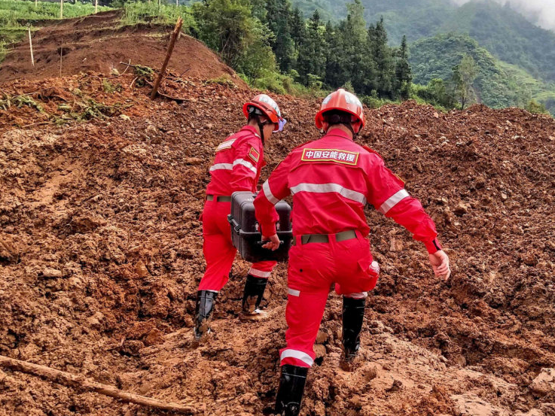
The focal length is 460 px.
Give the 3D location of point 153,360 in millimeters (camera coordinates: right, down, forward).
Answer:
(-1031, 1277, 3911)

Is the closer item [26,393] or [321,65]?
[26,393]

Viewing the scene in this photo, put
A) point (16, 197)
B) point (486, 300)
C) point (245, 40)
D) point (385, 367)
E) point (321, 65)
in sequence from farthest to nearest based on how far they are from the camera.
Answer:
point (321, 65) > point (245, 40) > point (16, 197) > point (486, 300) > point (385, 367)

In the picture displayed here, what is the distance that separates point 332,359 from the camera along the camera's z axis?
11.6ft

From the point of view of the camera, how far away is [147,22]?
1903 centimetres

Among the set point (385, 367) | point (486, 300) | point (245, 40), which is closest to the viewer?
point (385, 367)

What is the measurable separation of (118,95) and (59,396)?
28.7 ft

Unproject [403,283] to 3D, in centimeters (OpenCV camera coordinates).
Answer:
(140, 85, 500)

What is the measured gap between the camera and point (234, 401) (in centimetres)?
313

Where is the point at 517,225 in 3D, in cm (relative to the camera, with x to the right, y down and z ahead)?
(321, 23, 590)

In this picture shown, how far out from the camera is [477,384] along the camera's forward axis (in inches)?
130

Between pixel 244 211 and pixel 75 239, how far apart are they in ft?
10.0

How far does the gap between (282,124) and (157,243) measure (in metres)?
2.55

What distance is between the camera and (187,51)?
16.1 m

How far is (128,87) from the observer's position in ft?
37.0

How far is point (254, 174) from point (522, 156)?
227 inches

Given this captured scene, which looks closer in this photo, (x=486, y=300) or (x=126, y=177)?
(x=486, y=300)

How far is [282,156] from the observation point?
28.4 ft

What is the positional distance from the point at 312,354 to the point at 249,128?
2.17 m

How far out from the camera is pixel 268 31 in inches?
901

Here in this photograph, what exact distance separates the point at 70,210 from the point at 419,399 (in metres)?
5.45

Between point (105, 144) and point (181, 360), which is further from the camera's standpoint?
point (105, 144)

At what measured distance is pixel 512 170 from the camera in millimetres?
7101
